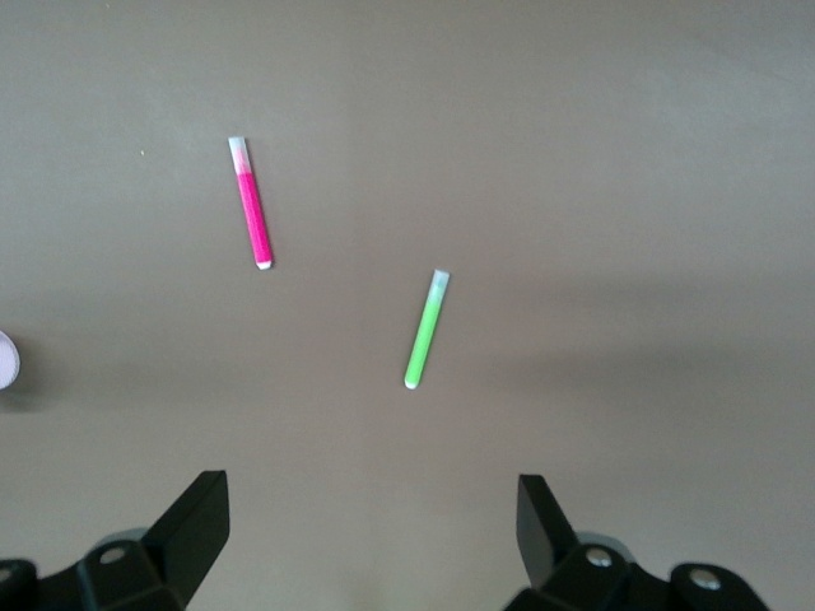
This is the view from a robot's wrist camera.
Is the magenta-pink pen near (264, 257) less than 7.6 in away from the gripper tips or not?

nope

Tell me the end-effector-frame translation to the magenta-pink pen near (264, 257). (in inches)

5.5 in left, 2.8 in up, 14.2 in forward

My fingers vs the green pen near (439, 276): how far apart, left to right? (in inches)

1.8 in right

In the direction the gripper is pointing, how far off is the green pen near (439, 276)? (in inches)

14.2 in

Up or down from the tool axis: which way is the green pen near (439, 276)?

up

